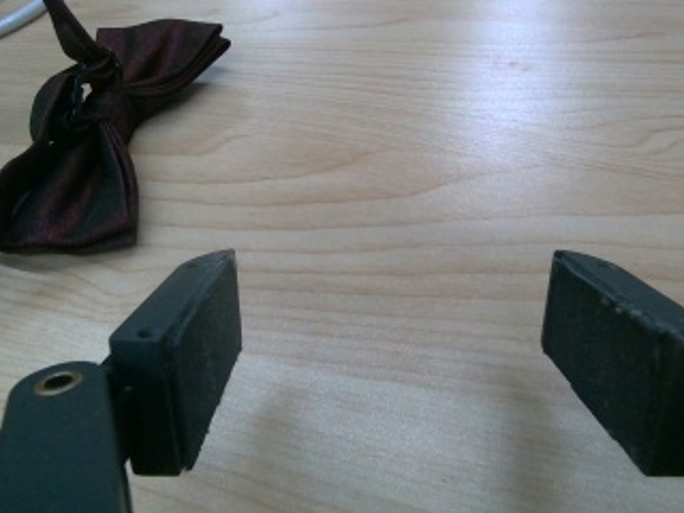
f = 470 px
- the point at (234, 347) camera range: 0.093 m
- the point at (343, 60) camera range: 0.206 m
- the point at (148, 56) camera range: 0.187 m
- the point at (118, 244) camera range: 0.150 m
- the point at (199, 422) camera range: 0.075 m
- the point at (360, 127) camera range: 0.178 m
